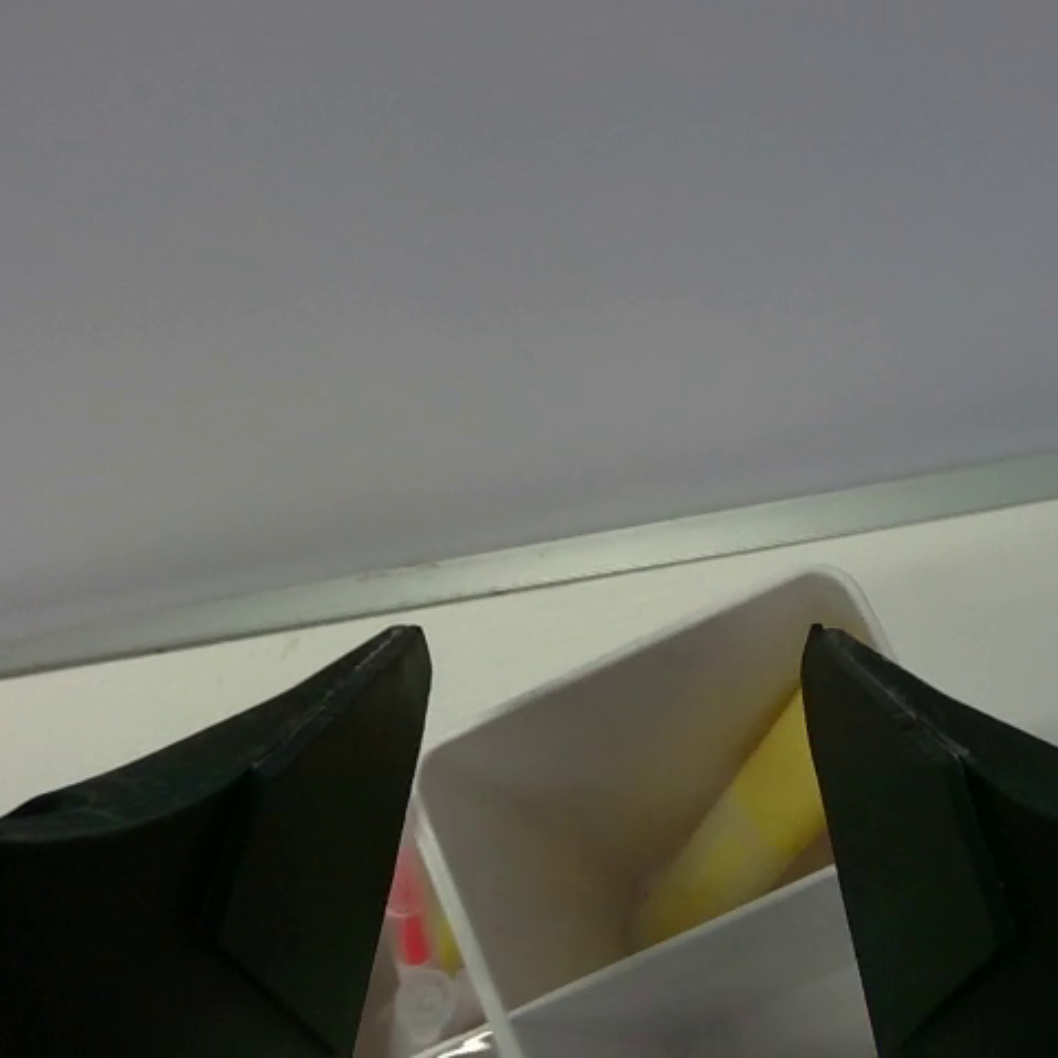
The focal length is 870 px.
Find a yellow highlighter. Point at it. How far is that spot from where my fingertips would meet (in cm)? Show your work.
Where the fingertips would meet: pixel (609, 647), depth ≈ 14.9 cm
Yellow highlighter: pixel (765, 816), depth ≈ 19.7 cm
Ahead = object depth - fingertip depth = 19.7 - 14.9 = 4.8 cm
Right of the fingertips ≈ 3.5 cm
Down from the fingertips ≈ 4.5 cm
Straight-line distance = √(ahead² + right² + down²) = √(4.8² + 3.5² + 4.5²) = 7.5 cm
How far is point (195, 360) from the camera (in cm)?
29.1
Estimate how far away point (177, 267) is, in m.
0.256
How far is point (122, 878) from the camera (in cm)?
6.1
